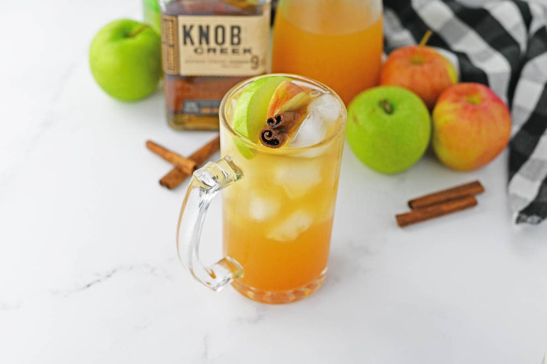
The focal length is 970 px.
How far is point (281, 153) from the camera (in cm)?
59.3
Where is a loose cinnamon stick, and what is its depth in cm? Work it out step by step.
Pixel: (435, 210)
Endpoints: (397, 221), (476, 199)
Span in the image = sqrt((476 - 397)^2 + (221 - 199)^2) = 82 px
Real span: about 6.3 cm
Distance from the camera = focal length * real span / span in the image = 970 * 6.3 / 82 = 74.5 cm
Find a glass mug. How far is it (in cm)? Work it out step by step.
Pixel: (265, 209)
Endpoints: (244, 294), (301, 77)
Span in the image = sqrt((301 - 244)^2 + (294 - 77)^2) = 224 px
Real span: about 14.6 cm
Distance from the camera = focal length * real span / span in the image = 970 * 14.6 / 224 = 63.2 cm
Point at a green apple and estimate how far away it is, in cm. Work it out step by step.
Pixel: (388, 128)
Endpoints: (371, 89), (405, 168)
Span in the image = sqrt((405 - 371)^2 + (168 - 89)^2) = 86 px
Real span: about 6.8 cm
Distance from the camera = focal length * real span / span in the image = 970 * 6.8 / 86 = 76.7 cm
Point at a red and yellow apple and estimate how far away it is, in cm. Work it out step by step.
Pixel: (469, 126)
Endpoints: (459, 170), (479, 84)
Span in the image = sqrt((479 - 459)^2 + (170 - 84)^2) = 88 px
Real span: about 7.1 cm
Distance from the camera = focal length * real span / span in the image = 970 * 7.1 / 88 = 78.3 cm
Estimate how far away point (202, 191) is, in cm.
60.4
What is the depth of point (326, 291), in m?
0.684
